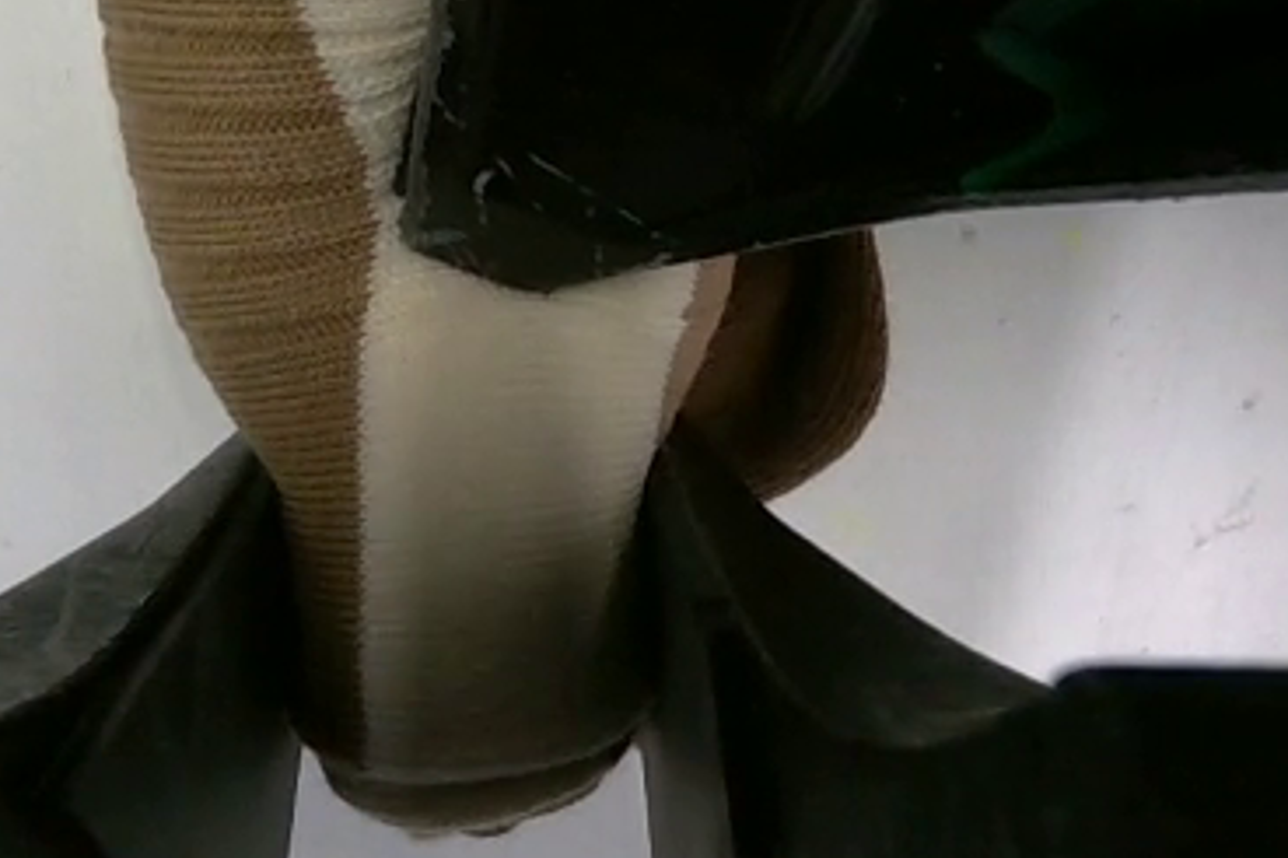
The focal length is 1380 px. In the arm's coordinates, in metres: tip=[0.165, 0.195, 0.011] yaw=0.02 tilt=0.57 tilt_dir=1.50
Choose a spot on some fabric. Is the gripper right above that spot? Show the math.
Fabric: pixel (460, 432)
Where the gripper would land: (473, 422)
Error right in the image ~ -0.002 m
Error up in the image ~ 0.017 m
Image right, in the arm's axes = (cos(yaw), sin(yaw)) = (cos(0.02), sin(0.02)) = (1.000, 0.020)
Image up, in the arm's axes = (-sin(yaw), cos(yaw)) = (-0.020, 1.000)
Move = error right * image right + error up * image up = -0.002 * (1.000, 0.020) + 0.017 * (-0.020, 1.000) = (-0.002, 0.017) m
Target = tip + move = (0.165, 0.195) + (-0.002, 0.017) = (0.163, 0.212) m
Length of the move = sqrt((-0.002)**2 + 0.017**2) = 0.017 m
Lined up (within 0.02 m)? 0.017 < 0.02, so yes
